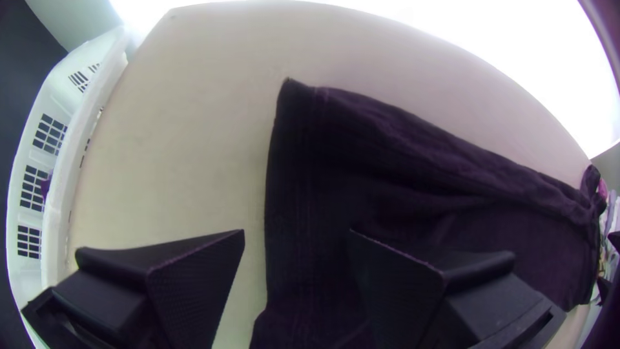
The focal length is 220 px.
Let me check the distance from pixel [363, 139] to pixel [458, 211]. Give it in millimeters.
Approximately 79mm.

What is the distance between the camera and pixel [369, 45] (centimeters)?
Approximately 16.8cm.

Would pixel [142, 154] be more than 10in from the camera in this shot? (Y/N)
N.

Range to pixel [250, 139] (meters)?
Approximately 0.147m.

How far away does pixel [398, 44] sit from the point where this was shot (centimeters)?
Approximately 17.0cm.

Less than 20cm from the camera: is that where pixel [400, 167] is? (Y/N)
Y.

